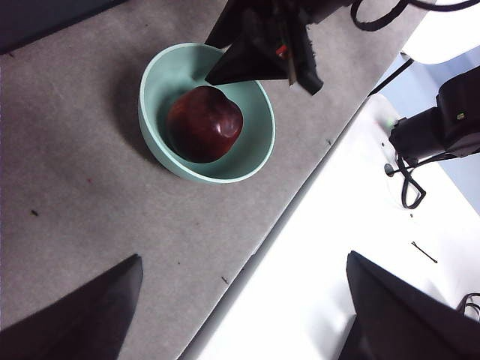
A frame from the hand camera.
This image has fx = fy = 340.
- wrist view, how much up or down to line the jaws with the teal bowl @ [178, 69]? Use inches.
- In the tool frame, the teal bowl's up/down displacement from the approach line is 2 in up.
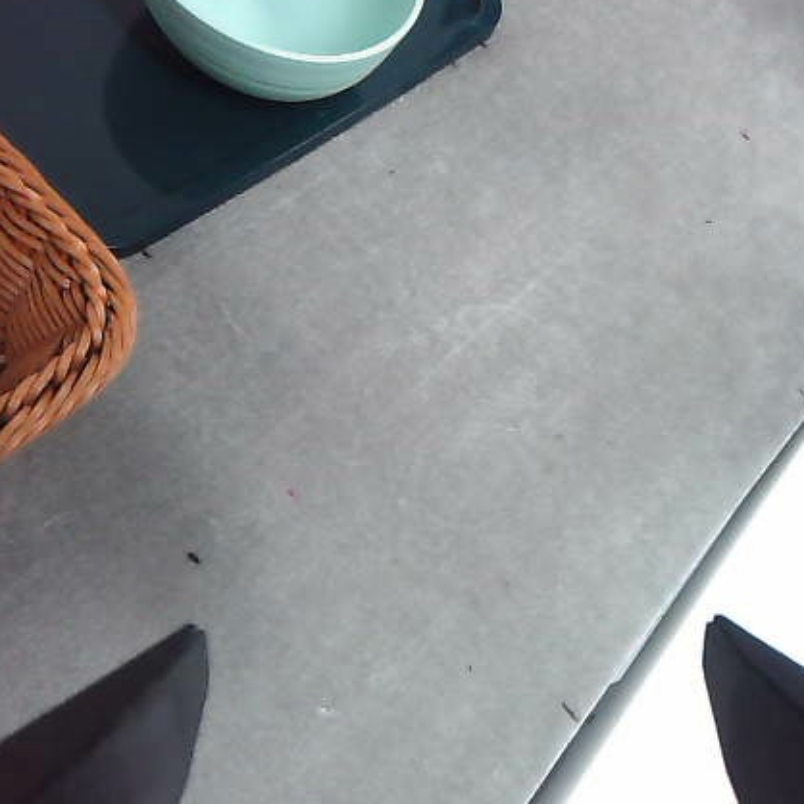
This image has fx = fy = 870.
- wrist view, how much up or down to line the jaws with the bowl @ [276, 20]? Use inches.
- In the tool frame, the bowl's up/down displacement from the approach line is 4 in up.
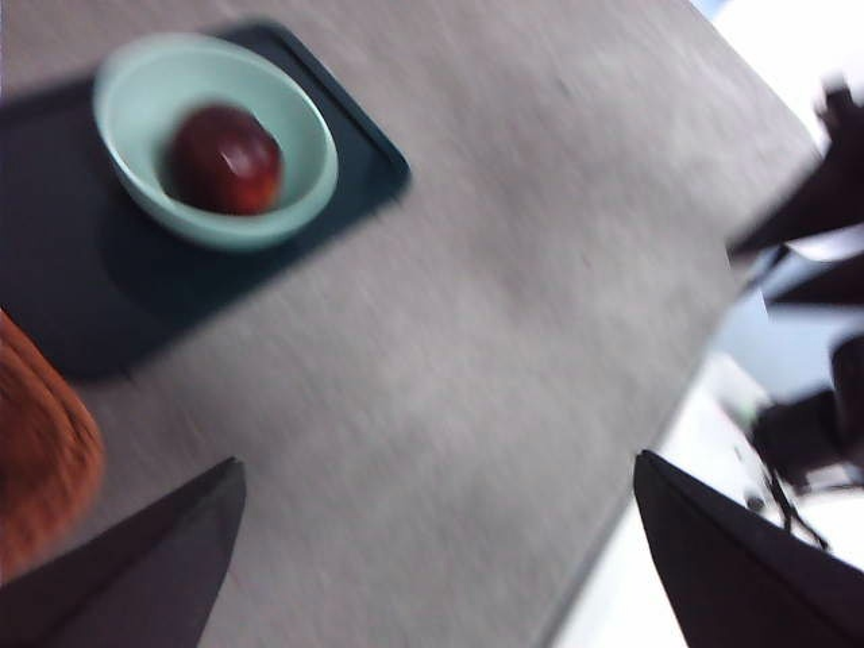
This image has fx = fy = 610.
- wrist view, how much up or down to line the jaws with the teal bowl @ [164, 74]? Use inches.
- In the tool frame, the teal bowl's up/down displacement from the approach line is 3 in up.
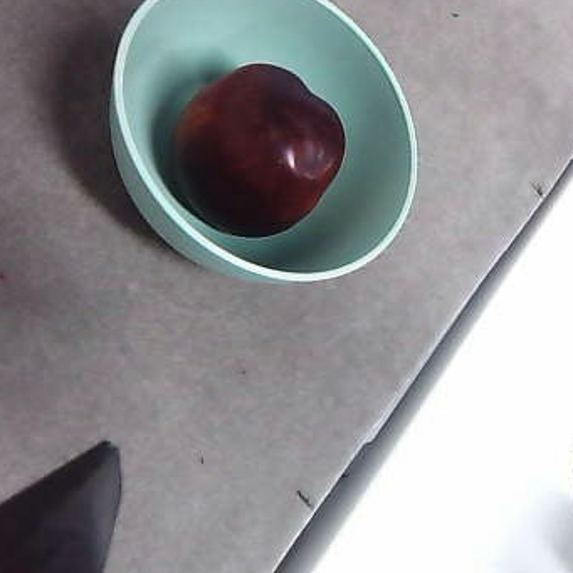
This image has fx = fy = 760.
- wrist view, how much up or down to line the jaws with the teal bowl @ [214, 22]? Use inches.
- In the tool frame, the teal bowl's up/down displacement from the approach line is 2 in up.
